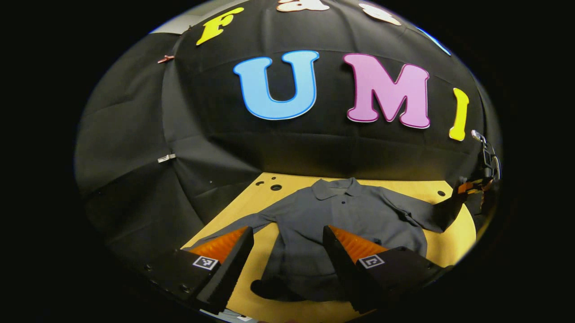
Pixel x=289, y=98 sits 0.476 meters from the camera.
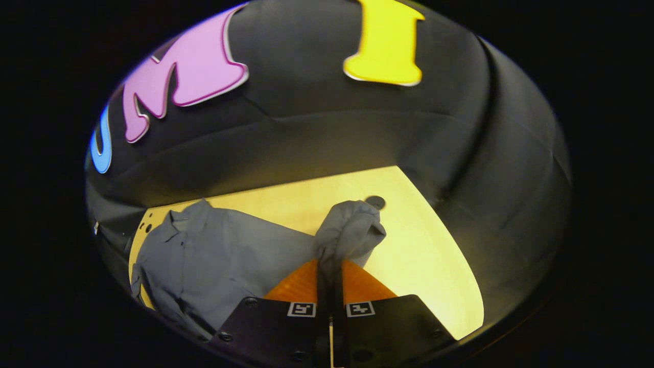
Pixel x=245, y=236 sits 0.273 meters from the camera.
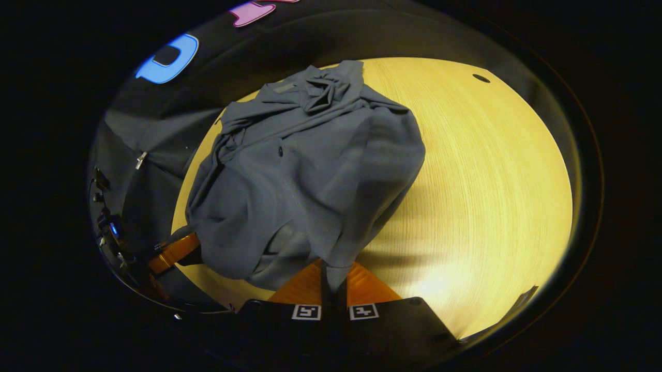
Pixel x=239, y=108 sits 0.331 meters from the camera.
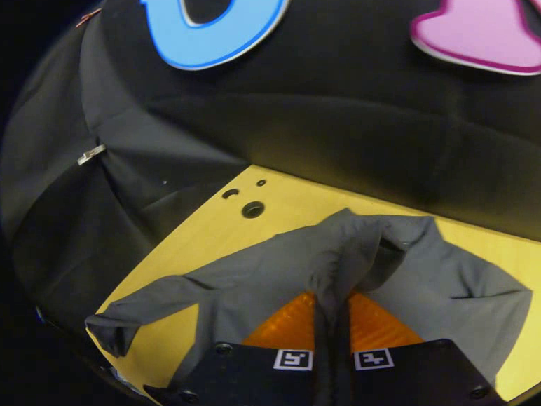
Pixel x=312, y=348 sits 0.077 meters from the camera.
